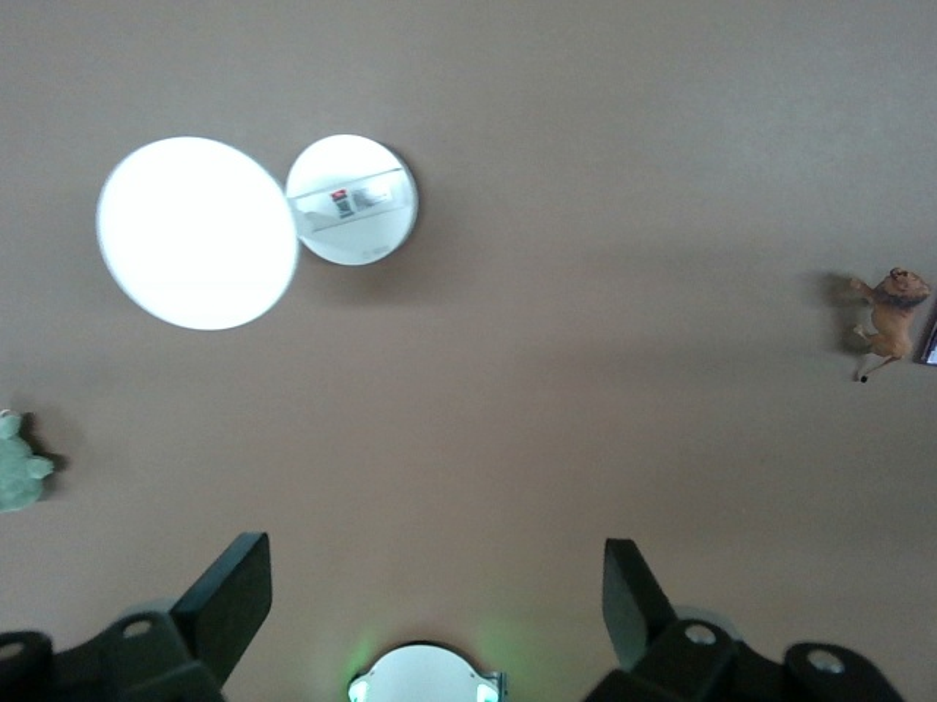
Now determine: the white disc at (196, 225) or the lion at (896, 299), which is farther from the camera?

I'd go with the lion.

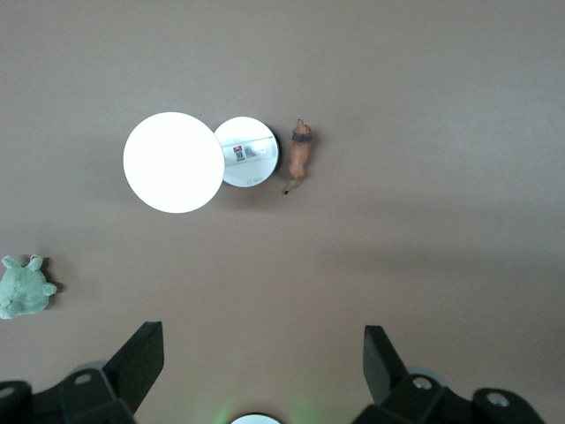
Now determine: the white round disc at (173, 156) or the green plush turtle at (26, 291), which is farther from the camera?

I'd go with the green plush turtle.

